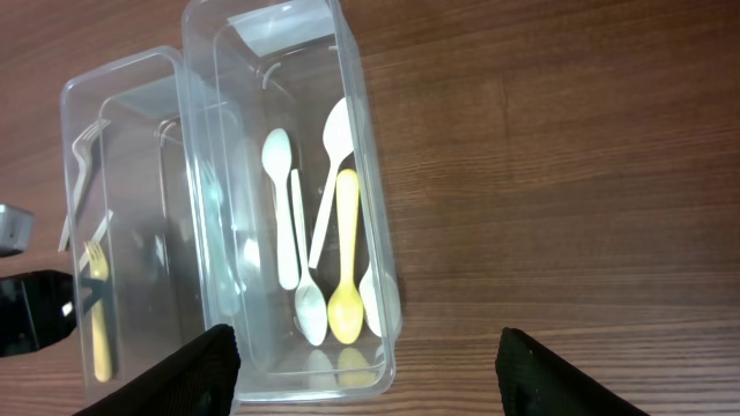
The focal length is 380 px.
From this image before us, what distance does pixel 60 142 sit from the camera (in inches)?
18.29

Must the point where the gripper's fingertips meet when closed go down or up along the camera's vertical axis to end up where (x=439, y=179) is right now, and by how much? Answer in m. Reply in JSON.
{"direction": "up", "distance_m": 0.059}

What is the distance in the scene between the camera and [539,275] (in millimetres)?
315

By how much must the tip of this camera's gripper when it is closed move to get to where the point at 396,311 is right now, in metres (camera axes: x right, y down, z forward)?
(0.027, 0.059, 0.242)

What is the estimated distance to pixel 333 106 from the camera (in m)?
0.372

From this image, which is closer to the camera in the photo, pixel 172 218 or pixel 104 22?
pixel 172 218

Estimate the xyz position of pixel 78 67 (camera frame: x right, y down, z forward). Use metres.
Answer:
(-0.362, -0.175, 0.466)

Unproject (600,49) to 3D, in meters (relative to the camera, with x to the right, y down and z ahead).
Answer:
(0.199, -0.134, 0.316)

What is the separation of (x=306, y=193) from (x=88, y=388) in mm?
319

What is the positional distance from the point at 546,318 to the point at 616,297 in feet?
0.186

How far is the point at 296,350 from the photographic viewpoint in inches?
14.38

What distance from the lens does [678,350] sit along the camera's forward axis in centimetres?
28.7

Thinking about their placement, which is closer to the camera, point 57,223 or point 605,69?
point 605,69

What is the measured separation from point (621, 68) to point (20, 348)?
55.1 centimetres

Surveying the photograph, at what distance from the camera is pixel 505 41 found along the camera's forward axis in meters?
0.336

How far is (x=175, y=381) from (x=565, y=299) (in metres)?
0.318

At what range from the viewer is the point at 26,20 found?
495mm

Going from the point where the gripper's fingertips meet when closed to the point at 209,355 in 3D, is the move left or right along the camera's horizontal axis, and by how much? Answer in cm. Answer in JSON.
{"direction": "left", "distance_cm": 3.3}

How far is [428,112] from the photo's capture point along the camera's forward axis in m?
0.350

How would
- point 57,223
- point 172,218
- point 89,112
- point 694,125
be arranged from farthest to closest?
point 57,223
point 172,218
point 89,112
point 694,125

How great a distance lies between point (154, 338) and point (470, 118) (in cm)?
40.2

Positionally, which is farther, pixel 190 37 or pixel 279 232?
pixel 279 232

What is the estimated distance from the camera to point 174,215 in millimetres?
413

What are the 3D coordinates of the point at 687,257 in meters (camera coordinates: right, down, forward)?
(0.250, 0.039, 0.289)

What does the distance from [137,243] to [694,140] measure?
1.788ft

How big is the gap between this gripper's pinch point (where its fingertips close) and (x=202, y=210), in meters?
0.242

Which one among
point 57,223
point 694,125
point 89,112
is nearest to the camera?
point 694,125
